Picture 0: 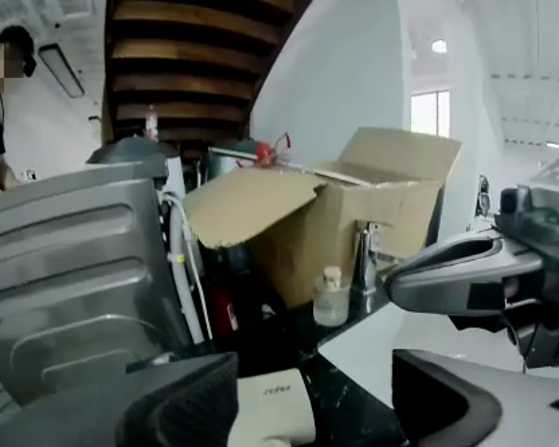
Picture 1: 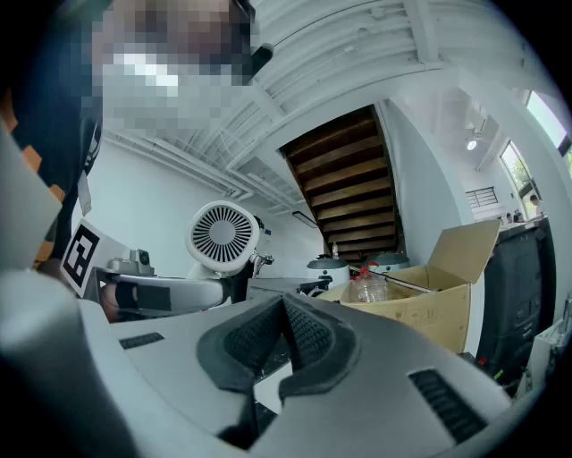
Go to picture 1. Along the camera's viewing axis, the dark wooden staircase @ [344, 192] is 182 centimetres out.
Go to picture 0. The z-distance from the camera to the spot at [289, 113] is 164 centimetres.
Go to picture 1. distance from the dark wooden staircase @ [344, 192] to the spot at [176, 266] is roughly 264 centimetres
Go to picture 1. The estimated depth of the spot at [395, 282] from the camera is 64 centimetres.
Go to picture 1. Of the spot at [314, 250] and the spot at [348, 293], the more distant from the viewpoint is the spot at [314, 250].
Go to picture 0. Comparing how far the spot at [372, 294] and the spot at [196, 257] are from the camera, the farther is the spot at [196, 257].
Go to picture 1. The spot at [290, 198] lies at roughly 278 centimetres from the camera.
